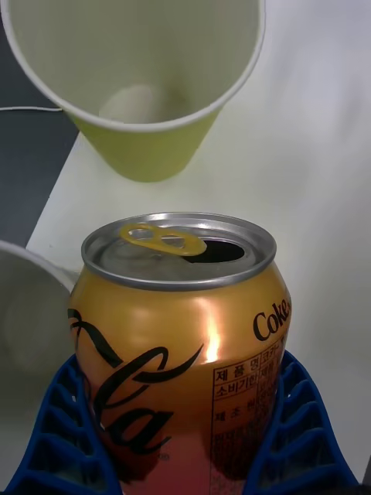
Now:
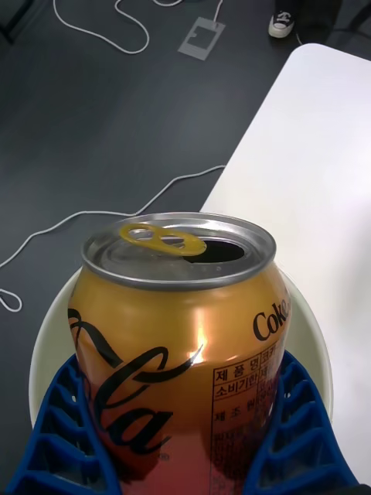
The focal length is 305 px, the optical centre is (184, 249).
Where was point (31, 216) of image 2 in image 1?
out of view
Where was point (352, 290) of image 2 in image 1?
[275, 80]
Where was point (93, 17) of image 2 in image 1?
out of view
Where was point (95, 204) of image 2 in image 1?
[14, 100]
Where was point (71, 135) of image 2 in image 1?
out of view
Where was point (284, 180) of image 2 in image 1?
out of view
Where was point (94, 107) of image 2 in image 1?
out of view
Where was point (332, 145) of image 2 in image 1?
out of view
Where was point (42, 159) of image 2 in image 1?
out of view
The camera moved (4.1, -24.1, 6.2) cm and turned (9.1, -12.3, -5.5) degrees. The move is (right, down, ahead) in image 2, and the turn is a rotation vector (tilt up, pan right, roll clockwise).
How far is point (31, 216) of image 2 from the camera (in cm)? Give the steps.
Match in image 1: out of view, so can't triangulate
Estimated depth ≈ 136.0 cm
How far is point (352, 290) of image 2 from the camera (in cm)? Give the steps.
Match in image 1: (275, 80)
Lens distortion: small
Without the rotation = (275, 80) rotated by (-9.1, 12.3, 5.5) degrees = (357, 139)
Shift in y = 139 - 290 = -151 px
Pixels from centre = 139 - 249 = -110 px
Depth = (focal length × move down - pixels from centre × move ahead) / shift = (305 × (-24.1) - (-110) × 6.2) / (-151) = (-7350.5 - (-682)) / (-151) = -6668.5 / (-151) = 44.2 cm
